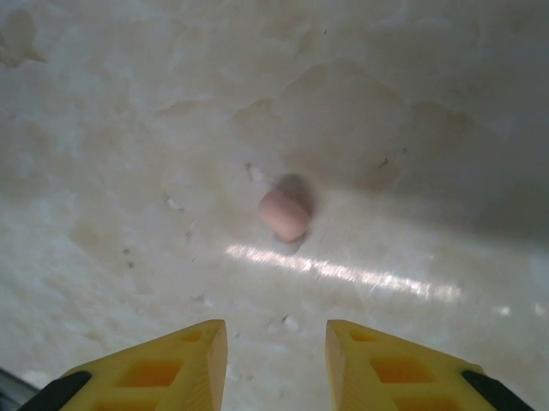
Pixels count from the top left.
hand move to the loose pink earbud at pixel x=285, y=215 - Right 0.1 inches / up 0.5 inches / forward 1.9 inches
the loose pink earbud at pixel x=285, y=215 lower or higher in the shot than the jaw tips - Higher
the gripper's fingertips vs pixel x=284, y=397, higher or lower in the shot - Higher
